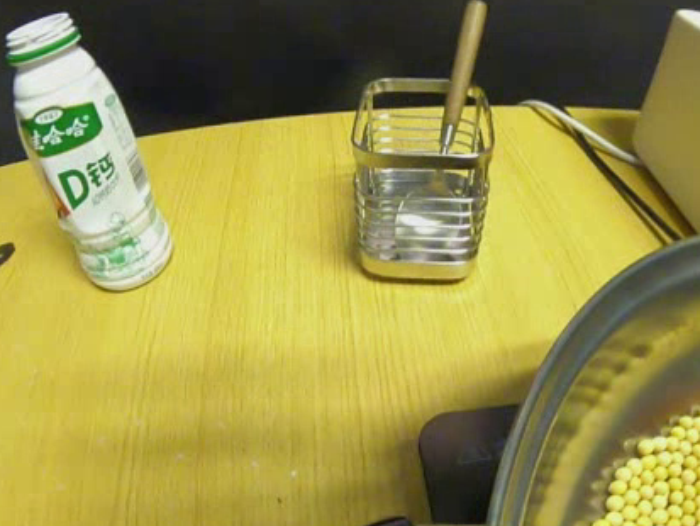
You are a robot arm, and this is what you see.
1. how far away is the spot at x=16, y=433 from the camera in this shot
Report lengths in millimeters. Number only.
257
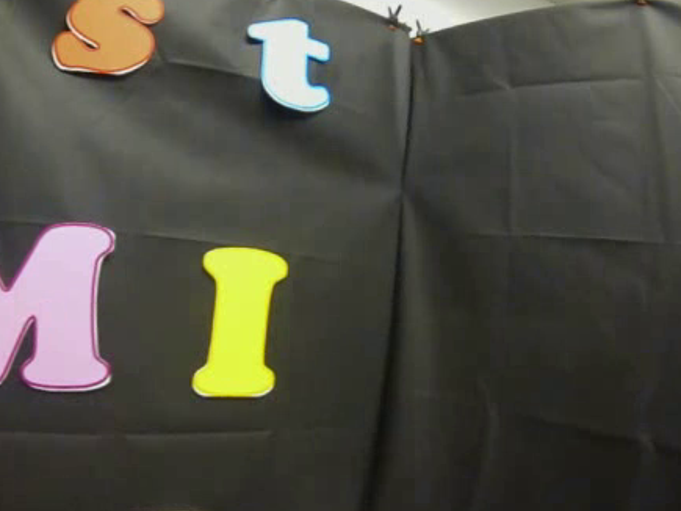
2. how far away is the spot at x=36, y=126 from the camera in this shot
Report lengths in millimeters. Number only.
853
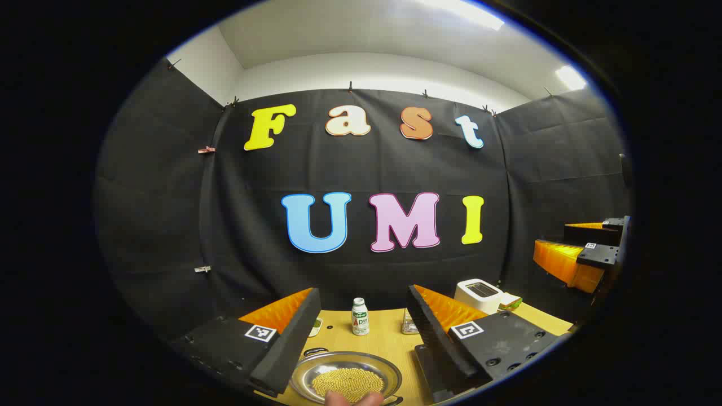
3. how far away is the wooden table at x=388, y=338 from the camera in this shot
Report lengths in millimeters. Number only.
475
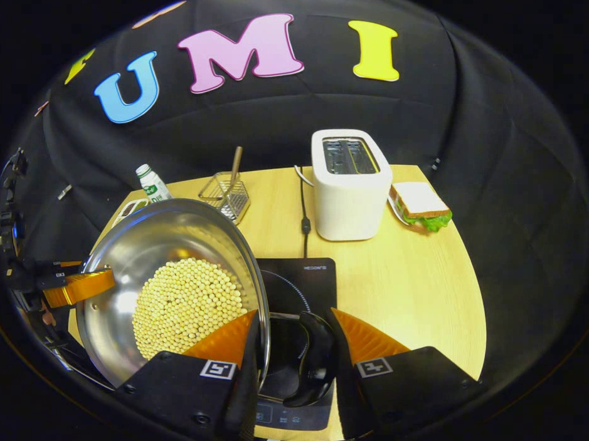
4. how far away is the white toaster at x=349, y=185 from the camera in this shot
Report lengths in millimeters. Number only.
284
